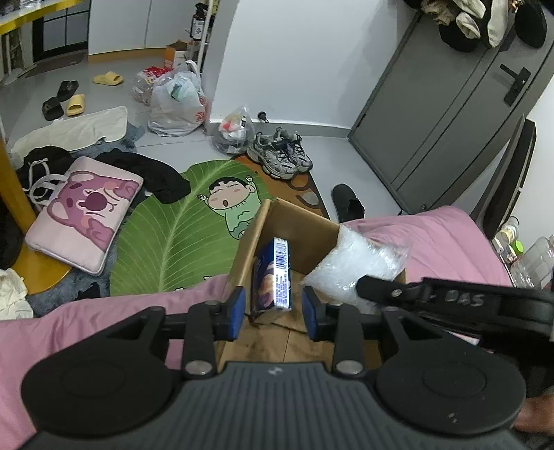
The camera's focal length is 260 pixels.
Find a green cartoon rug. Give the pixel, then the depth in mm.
(x=180, y=228), 799 millimetres
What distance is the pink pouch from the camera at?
Depth: 610 millimetres.
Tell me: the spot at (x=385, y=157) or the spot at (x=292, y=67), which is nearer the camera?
The nearer one is the spot at (x=292, y=67).
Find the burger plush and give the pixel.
I don't see the burger plush anywhere in the frame.
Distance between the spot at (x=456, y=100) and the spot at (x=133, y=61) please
~2086 millimetres
